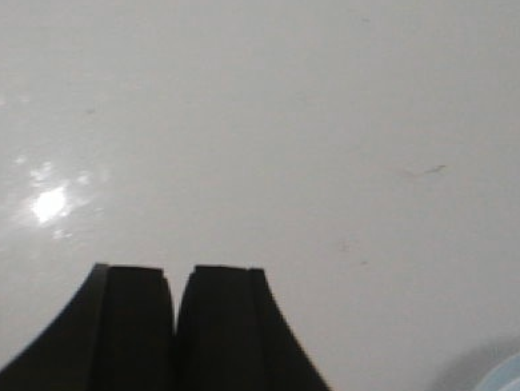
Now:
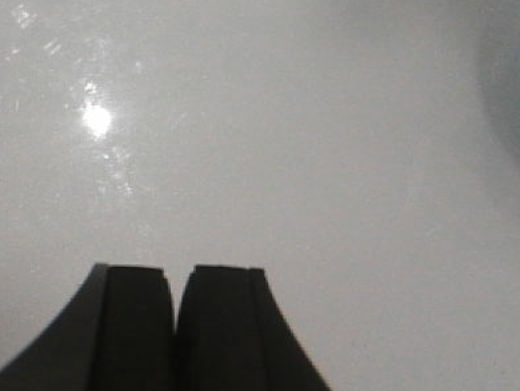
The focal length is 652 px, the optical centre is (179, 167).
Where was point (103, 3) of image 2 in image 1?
out of view
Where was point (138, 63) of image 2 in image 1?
out of view
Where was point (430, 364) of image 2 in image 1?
out of view
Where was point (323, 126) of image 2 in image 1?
out of view
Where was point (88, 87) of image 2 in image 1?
out of view
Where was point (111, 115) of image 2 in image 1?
out of view
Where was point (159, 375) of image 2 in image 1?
on the gripper
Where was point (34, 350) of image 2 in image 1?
on the gripper
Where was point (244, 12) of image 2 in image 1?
out of view
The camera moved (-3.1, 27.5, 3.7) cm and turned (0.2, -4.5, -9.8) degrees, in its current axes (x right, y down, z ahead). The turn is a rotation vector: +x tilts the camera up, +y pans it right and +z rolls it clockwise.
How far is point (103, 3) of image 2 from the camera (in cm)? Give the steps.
Same point in image 1: out of view, so can't triangulate
Depth: about 37.0 cm
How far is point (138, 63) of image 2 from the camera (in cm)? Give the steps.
Same point in image 1: out of view, so can't triangulate
Depth: about 35.2 cm
